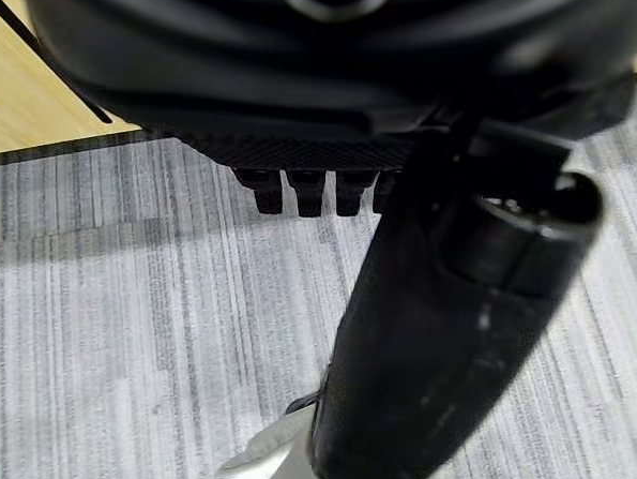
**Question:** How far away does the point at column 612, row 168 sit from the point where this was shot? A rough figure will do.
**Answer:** 0.70 meters

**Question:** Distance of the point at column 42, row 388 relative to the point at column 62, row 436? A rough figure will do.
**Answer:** 0.09 meters

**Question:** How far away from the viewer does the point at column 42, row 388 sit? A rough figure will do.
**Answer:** 0.55 meters

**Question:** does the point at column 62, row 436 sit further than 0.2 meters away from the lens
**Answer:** yes

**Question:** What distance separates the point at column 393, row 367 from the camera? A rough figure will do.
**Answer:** 0.05 meters

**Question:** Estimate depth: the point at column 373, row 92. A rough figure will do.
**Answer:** 0.04 meters

